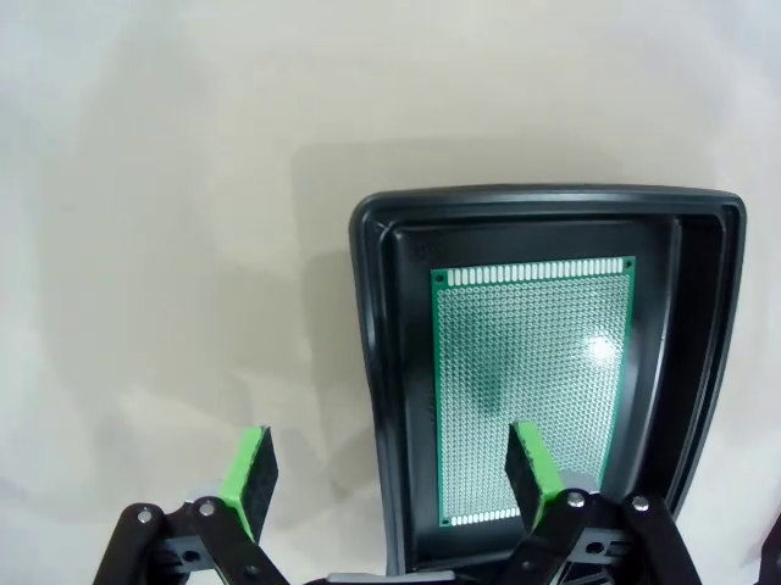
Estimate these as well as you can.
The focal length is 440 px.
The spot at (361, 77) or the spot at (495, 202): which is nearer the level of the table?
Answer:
spot at (361, 77)
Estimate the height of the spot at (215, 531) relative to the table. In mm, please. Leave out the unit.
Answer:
74
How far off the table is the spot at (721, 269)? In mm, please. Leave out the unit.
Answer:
25
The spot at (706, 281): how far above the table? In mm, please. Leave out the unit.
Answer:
18
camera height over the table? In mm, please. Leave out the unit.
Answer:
144
